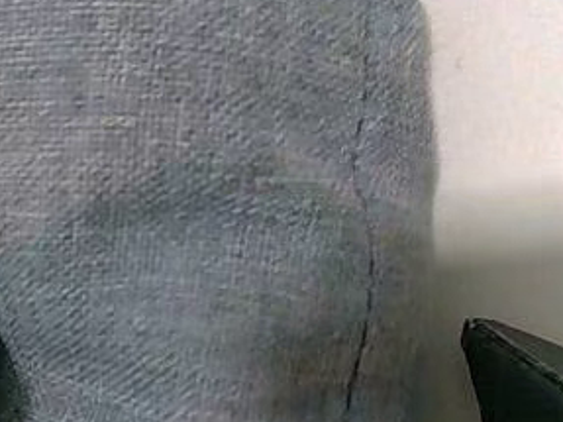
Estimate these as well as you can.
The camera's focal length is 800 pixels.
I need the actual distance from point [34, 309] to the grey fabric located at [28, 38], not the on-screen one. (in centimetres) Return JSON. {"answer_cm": 3}
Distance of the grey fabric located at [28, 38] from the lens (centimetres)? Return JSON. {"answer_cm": 9}
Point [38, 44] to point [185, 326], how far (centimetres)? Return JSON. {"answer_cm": 4}
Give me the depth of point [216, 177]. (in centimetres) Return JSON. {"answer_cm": 8}
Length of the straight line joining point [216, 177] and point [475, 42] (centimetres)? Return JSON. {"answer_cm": 7}
